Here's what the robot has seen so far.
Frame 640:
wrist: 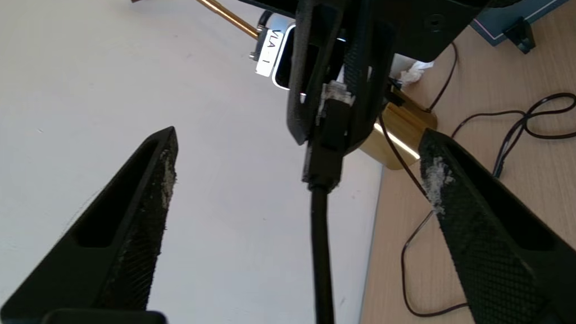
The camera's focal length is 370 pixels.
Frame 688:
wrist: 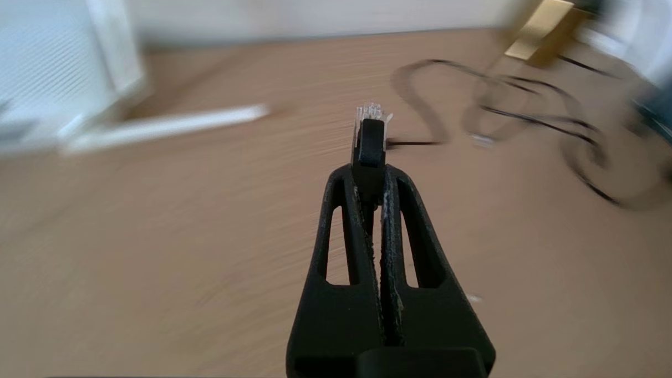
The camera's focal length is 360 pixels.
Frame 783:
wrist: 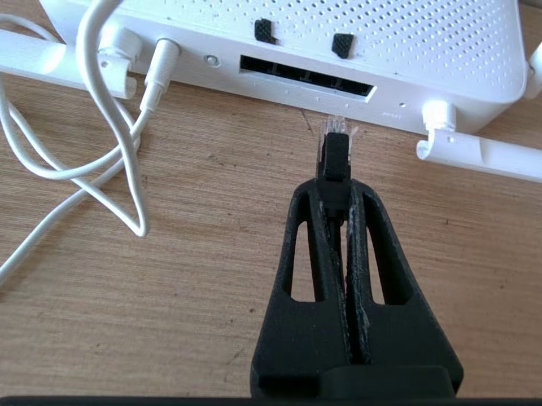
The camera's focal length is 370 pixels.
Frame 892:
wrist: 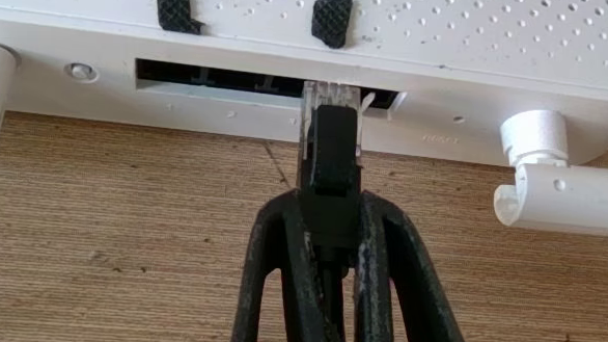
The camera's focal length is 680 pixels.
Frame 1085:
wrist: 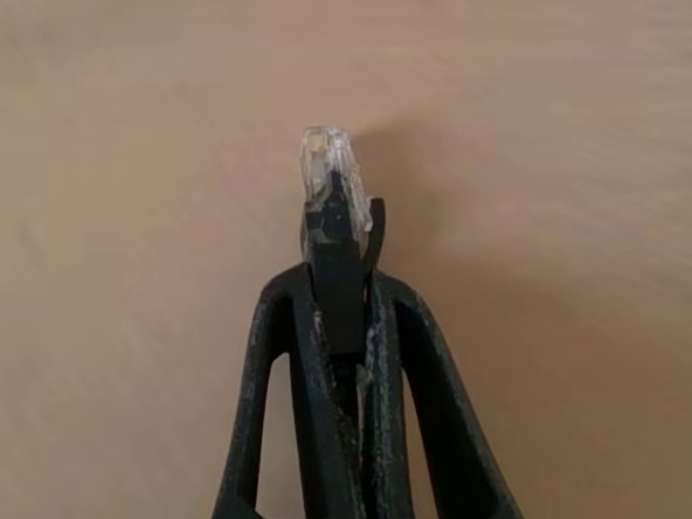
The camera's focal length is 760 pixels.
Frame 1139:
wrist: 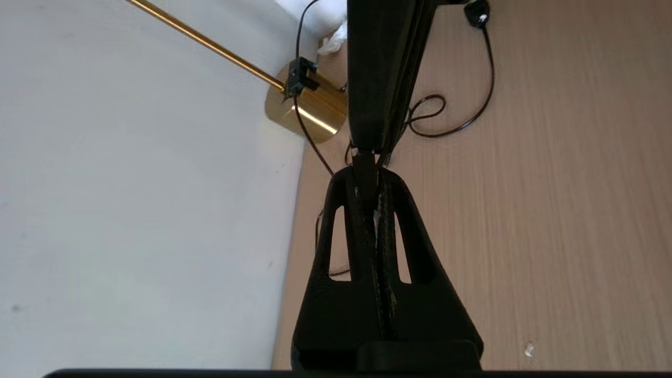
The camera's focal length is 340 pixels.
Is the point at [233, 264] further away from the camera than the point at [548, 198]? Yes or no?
yes
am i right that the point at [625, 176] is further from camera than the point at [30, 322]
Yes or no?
no
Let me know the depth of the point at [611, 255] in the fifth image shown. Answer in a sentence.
Along the camera's viewing axis, the point at [611, 255] in the fifth image shown is 0.162 m out.
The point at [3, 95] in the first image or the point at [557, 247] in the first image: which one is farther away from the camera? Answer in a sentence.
From the camera's viewpoint, the farther of the point at [3, 95] in the first image and the point at [557, 247] in the first image is the point at [3, 95] in the first image.
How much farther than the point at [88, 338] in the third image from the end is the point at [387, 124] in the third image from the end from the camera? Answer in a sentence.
Compared with the point at [88, 338] in the third image from the end, the point at [387, 124] in the third image from the end is farther from the lens by 0.024 m.
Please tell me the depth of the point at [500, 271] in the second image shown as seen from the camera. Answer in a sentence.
The distance from the camera to the point at [500, 271] in the second image shown comes out to 0.350 m.
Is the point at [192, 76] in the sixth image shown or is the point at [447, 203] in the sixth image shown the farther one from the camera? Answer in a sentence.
Of the point at [192, 76] in the sixth image shown and the point at [447, 203] in the sixth image shown, the one sitting further away is the point at [192, 76] in the sixth image shown.
